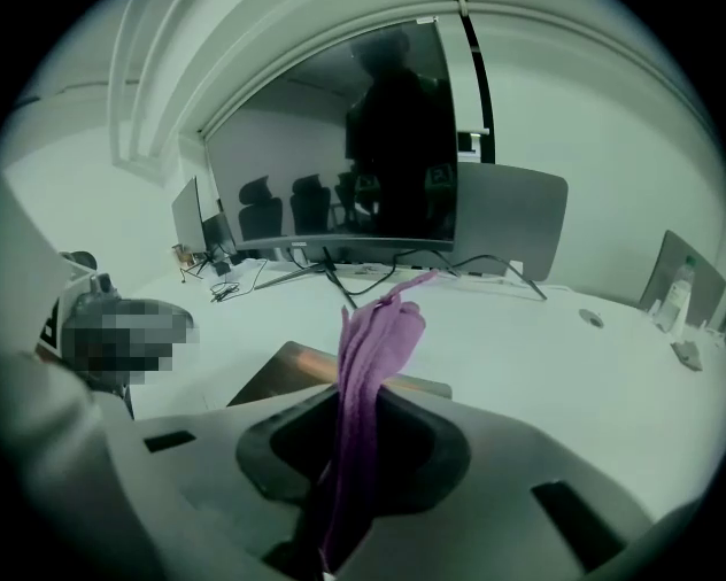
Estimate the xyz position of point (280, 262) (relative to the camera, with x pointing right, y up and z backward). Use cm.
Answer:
(-31.3, 10.9, -62.4)

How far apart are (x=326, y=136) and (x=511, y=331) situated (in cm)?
42.2

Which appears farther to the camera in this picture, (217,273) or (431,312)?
(217,273)

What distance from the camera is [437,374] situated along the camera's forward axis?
184 mm

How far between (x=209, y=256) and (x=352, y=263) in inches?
39.33

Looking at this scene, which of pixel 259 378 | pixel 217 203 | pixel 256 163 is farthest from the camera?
pixel 217 203

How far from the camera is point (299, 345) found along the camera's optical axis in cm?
24.4

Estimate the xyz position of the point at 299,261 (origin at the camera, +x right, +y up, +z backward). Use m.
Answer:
(-0.217, 0.100, -0.569)

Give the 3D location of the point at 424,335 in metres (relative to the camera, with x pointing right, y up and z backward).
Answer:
(0.090, -0.066, -0.242)

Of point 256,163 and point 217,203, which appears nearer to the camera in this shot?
point 256,163

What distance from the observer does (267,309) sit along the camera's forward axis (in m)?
0.35

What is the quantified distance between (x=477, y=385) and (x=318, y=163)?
1.286ft

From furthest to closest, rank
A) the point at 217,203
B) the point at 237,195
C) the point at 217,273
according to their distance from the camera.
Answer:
the point at 217,203 > the point at 217,273 > the point at 237,195

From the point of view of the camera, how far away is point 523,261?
0.989 feet

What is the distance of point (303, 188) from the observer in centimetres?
29.0

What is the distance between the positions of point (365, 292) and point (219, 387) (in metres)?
0.31

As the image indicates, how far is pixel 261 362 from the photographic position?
8.84 inches

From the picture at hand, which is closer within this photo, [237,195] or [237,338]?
[237,338]

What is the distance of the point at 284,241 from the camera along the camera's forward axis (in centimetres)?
38.3

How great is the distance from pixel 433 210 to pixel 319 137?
217 millimetres

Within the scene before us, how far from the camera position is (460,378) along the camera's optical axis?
0.572ft

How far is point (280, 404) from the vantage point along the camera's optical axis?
0.07 metres

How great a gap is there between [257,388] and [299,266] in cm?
42.7
